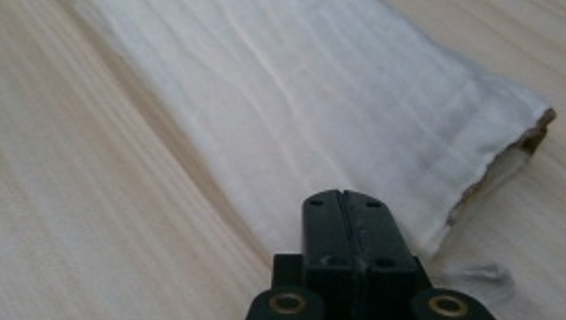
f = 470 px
In this image, the depth of pixel x=376, y=291 is roughly 7.2 centimeters.
The camera sees pixel x=186, y=197 at a depth of 12.8 centimeters.
Pixel x=43, y=43 lies at roughly 16.1 centimeters from the camera.
The depth at pixel x=355, y=231 is 8.5 centimeters.
